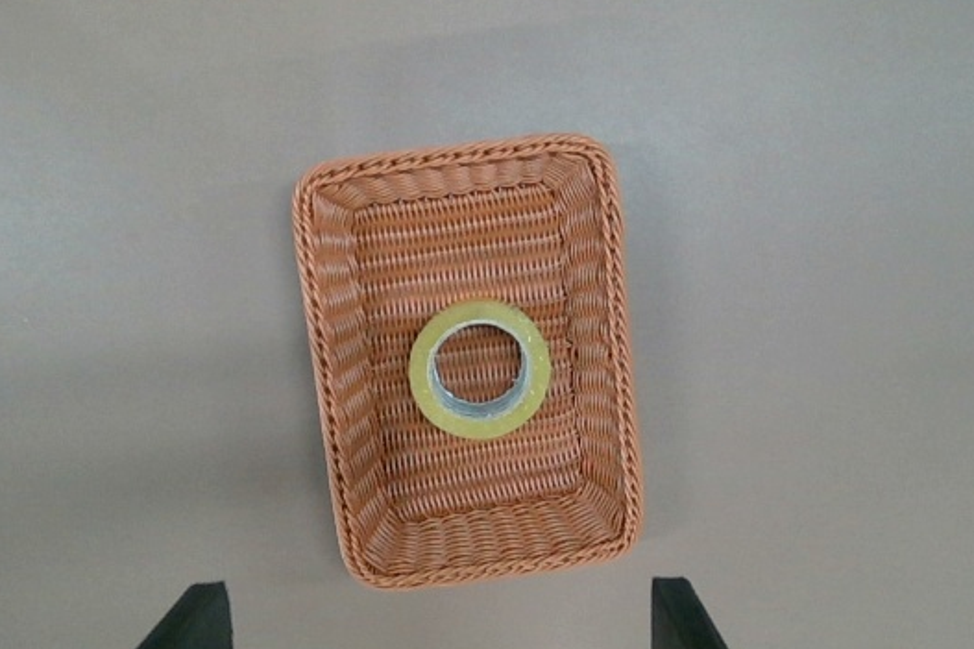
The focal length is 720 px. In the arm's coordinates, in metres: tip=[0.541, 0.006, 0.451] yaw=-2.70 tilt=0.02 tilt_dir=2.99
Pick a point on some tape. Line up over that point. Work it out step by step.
Tape: at (470, 420)
Going straight down, the gripper lands at: (460, 334)
Offset right in the picture ≈ 0.007 m
Offset up in the picture ≈ -0.066 m
Picture right, in the arm's axes = (cos(yaw), sin(yaw)) = (cos(-2.70), sin(-2.70)) = (-0.904, -0.427)
Picture up, in the arm's axes = (-sin(yaw), cos(yaw)) = (0.427, -0.904)
Move = offset right × picture right + offset up × picture up = 0.007 × (-0.904, -0.427) + (-0.066) × (0.427, -0.904) = (-0.035, 0.057) m
Goal = tip + move = (0.541, 0.006) + (-0.035, 0.057) = (0.506, 0.063) m
Distance to move = √((-0.035)² + 0.057²) = 0.067 m
Lined up to begin with (within 0.02 m)? 0.067 ≥ 0.02, so no
